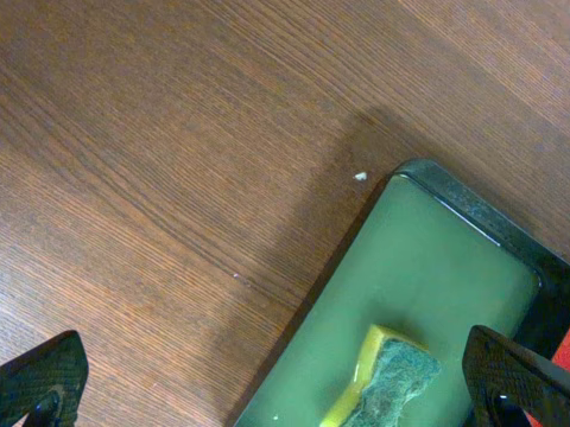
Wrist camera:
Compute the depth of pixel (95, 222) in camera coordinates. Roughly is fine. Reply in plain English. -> About 28 cm.
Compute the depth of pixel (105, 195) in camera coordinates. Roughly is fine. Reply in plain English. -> About 28 cm.
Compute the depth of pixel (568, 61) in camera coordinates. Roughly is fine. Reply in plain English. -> About 36 cm.
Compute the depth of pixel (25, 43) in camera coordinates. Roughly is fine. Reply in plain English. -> About 27 cm.
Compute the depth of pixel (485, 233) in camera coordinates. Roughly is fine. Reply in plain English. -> About 33 cm.
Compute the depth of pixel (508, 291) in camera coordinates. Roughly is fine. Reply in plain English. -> About 34 cm.
